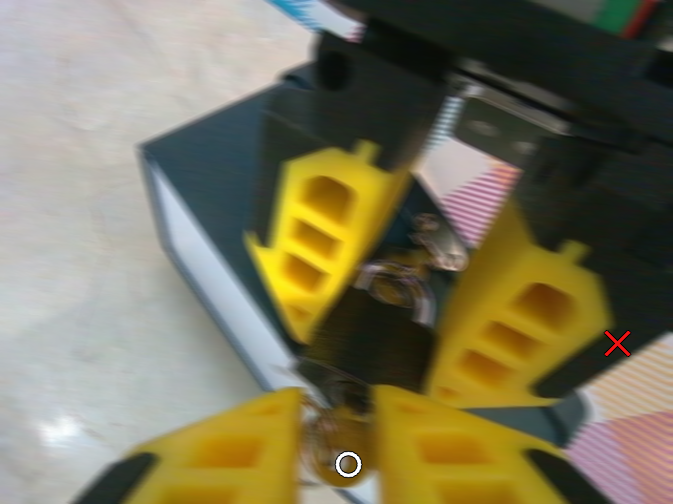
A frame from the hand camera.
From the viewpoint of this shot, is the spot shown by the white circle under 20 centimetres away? yes
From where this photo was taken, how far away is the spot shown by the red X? 6.9 centimetres
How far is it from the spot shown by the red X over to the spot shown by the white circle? 5.9 centimetres
